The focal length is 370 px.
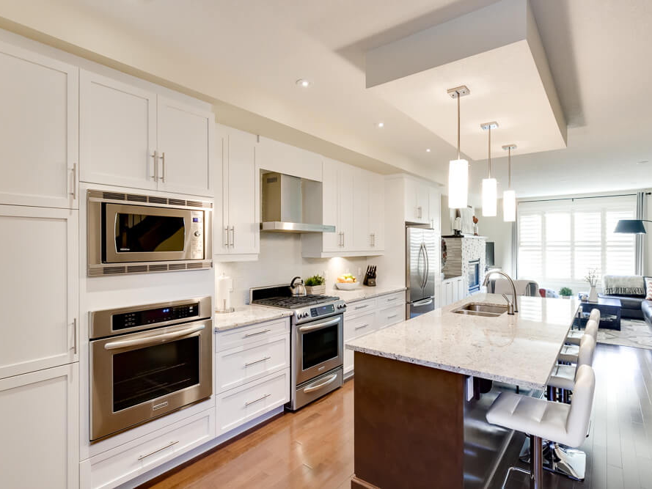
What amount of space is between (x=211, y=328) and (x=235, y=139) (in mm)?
1512

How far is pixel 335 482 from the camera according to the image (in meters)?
2.19

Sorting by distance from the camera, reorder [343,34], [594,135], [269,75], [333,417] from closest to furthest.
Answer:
[343,34] < [269,75] < [333,417] < [594,135]

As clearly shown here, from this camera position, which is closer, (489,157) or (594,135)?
(489,157)

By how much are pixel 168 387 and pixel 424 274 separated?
12.1 feet

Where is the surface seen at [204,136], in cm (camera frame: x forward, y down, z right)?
(248, -72, -81)

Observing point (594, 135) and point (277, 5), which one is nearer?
point (277, 5)

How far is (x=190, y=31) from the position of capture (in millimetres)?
2036

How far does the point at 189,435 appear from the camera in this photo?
93.7 inches

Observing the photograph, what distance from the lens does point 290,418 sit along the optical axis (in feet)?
9.92

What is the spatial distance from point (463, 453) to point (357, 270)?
3.37m

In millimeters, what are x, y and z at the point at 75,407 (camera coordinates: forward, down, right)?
(1891, 825, -1266)

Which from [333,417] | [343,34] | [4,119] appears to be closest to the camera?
[4,119]

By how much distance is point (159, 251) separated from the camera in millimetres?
2224

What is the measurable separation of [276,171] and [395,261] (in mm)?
2208

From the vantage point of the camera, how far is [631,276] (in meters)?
7.03

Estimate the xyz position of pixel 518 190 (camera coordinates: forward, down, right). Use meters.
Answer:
(7.61, -1.14, 4.04)

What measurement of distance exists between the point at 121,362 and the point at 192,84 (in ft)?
5.56

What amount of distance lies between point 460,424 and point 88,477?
1.92m

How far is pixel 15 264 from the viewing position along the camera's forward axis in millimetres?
1714

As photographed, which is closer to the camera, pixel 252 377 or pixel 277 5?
pixel 277 5

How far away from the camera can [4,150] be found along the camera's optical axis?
168 centimetres

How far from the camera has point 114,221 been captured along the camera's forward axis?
2019 millimetres
